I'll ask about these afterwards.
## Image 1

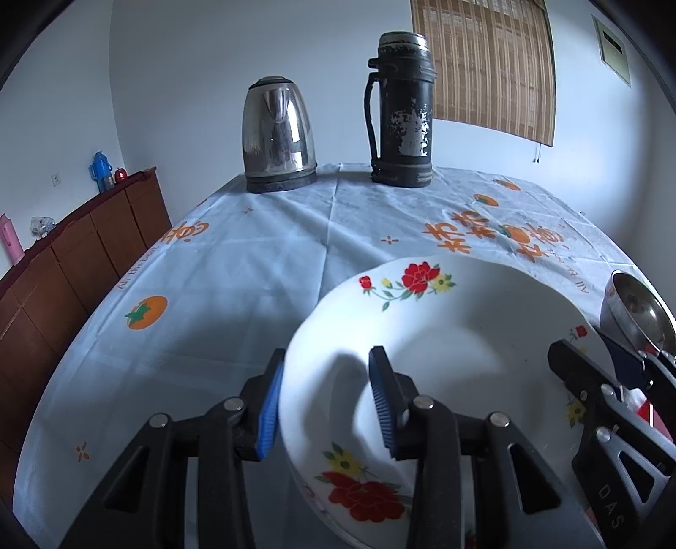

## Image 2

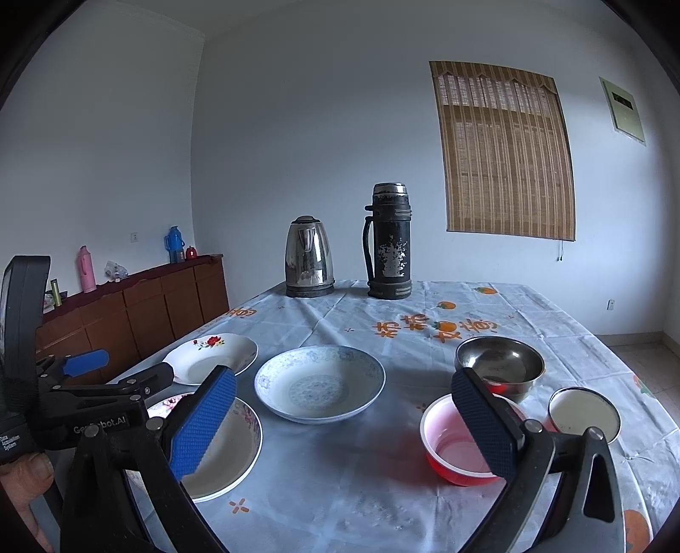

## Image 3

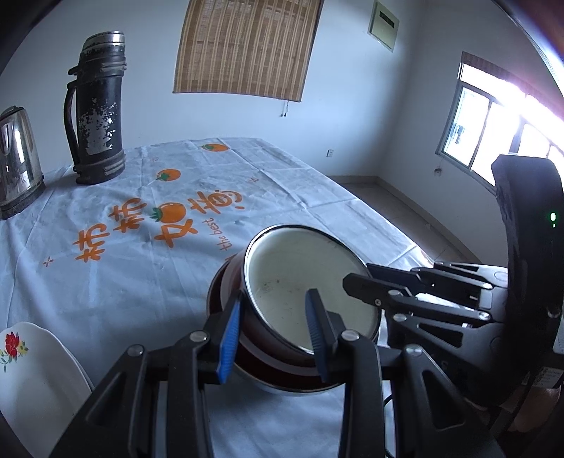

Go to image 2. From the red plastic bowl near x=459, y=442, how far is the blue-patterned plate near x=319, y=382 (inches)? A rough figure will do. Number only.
8
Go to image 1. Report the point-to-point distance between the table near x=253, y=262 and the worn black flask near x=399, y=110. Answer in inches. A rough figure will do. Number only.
15
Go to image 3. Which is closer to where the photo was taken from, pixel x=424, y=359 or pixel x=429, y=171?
pixel x=424, y=359
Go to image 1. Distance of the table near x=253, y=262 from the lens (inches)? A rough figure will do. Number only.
11
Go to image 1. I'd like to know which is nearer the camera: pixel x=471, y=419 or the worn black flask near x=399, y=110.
pixel x=471, y=419
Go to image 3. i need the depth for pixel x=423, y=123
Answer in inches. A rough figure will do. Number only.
87
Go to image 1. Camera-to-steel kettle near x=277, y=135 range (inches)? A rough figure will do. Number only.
17
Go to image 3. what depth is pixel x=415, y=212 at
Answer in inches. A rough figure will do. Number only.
105
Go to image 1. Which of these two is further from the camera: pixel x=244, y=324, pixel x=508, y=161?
pixel x=508, y=161
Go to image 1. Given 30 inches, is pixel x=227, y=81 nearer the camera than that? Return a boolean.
False
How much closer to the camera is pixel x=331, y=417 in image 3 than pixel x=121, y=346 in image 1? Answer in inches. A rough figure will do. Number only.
2
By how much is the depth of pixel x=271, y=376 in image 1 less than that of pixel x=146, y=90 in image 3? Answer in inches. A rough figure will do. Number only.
39
